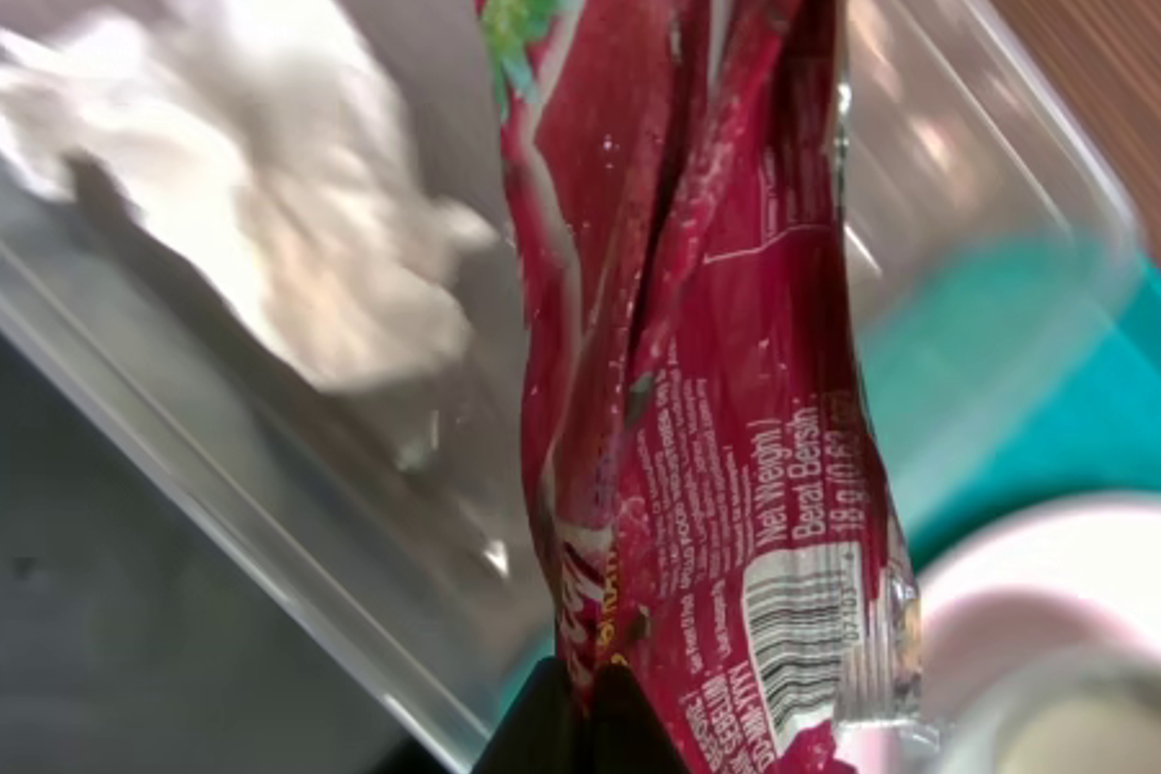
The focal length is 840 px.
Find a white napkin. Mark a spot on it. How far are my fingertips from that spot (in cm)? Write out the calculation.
Where the fingertips would meet: pixel (577, 701), depth: about 9.5 cm
White napkin: pixel (230, 107), depth: about 21.6 cm
Forward = object depth - fingertip depth = 21.6 - 9.5 = 12.1 cm
Right of the fingertips: about -9.1 cm
Down from the fingertips: about -11.1 cm
Distance = sqrt(forward^2 + right^2 + down^2) = sqrt(12.1^2 + (-9.1)^2 + (-11.1)^2) = 18.8 cm
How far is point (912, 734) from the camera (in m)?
0.278
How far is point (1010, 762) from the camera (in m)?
0.281
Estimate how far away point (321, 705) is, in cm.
27.4
